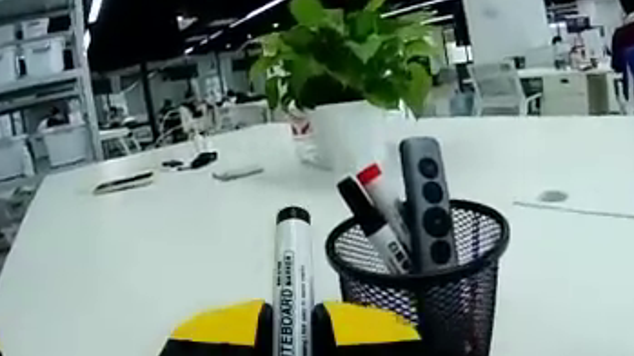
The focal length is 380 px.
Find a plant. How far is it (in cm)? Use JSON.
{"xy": [342, 55], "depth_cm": 63.9}
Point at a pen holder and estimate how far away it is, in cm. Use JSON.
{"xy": [451, 304], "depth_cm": 13.6}
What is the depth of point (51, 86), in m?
2.257
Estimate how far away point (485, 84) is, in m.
2.914
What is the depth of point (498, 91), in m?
2.817
